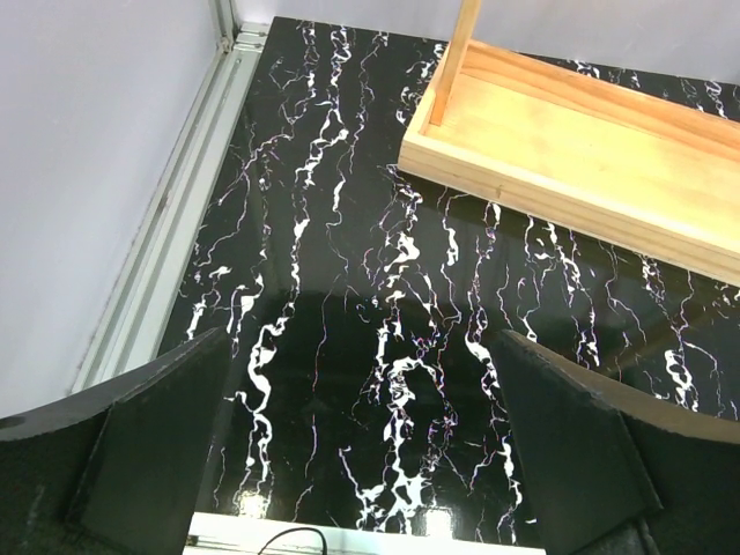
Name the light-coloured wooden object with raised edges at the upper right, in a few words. A shallow wooden tray or box
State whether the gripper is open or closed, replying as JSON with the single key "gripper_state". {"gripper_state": "open"}
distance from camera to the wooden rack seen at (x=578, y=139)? 62.9cm.
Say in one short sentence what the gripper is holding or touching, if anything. The gripper isn't holding anything.
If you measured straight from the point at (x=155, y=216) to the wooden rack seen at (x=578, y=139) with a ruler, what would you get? 56.5cm.
